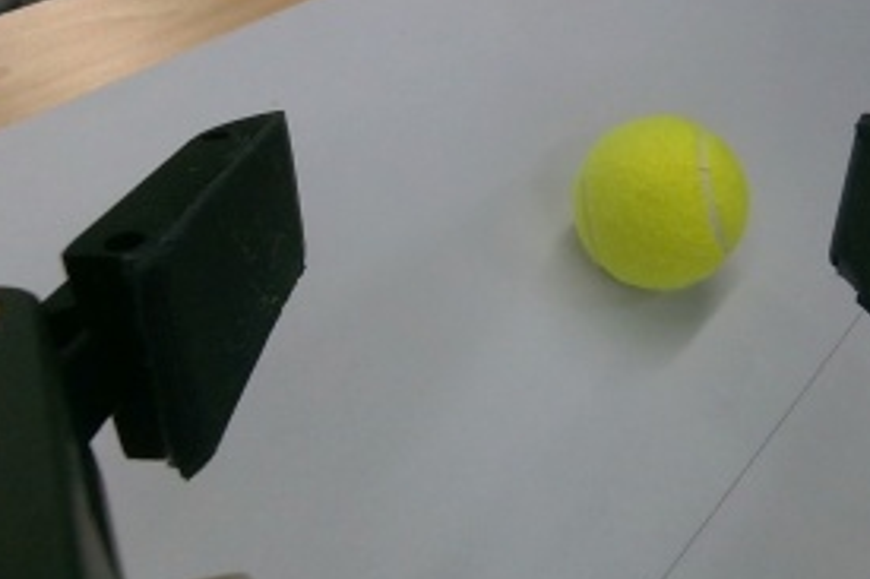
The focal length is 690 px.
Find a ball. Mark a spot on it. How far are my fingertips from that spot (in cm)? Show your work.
Where the fingertips would meet: pixel (555, 182), depth ≈ 10.8 cm
Ball: pixel (662, 204), depth ≈ 23.7 cm
Forward = object depth - fingertip depth = 23.7 - 10.8 = 12.9 cm
Right of the fingertips ≈ 4.3 cm
Down from the fingertips ≈ 0.2 cm
Total distance = sqrt(forward^2 + right^2 + down^2) = sqrt(12.9^2 + 4.3^2 + 0.2^2) = 13.6 cm
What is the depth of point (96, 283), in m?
0.07
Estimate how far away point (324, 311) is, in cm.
25.5
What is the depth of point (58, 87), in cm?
33.1
